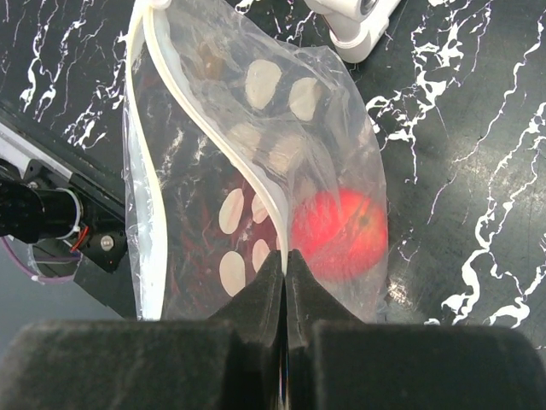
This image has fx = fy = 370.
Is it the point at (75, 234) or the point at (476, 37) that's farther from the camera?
point at (75, 234)

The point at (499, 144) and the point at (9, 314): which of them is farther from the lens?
point at (9, 314)

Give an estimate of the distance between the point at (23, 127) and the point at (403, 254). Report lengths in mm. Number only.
542

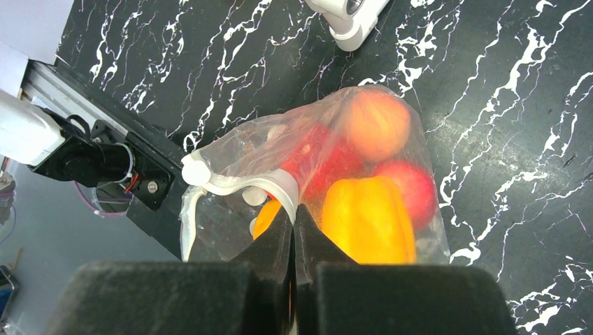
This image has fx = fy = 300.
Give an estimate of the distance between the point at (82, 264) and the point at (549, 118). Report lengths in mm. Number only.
735

